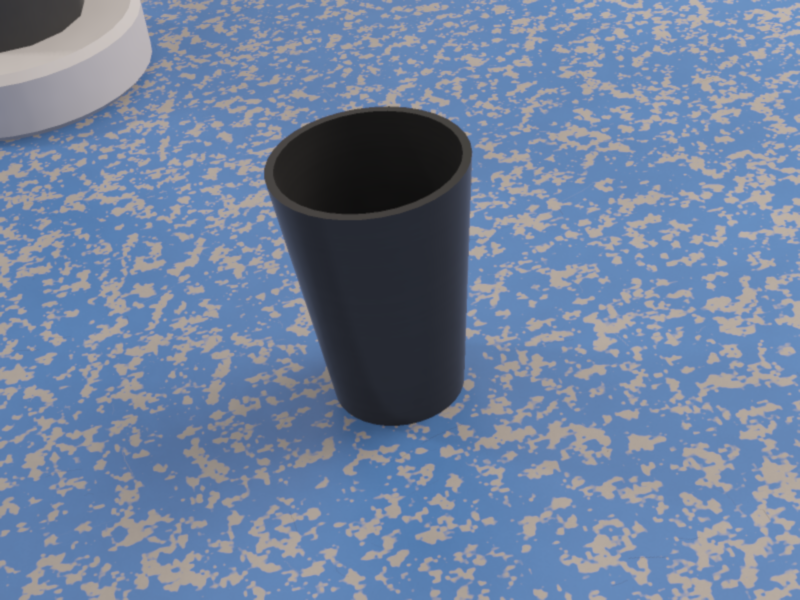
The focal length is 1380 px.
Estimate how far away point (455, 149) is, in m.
0.457
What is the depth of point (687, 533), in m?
0.434
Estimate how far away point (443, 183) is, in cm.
47.3
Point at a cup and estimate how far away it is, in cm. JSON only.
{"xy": [381, 261], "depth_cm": 43.3}
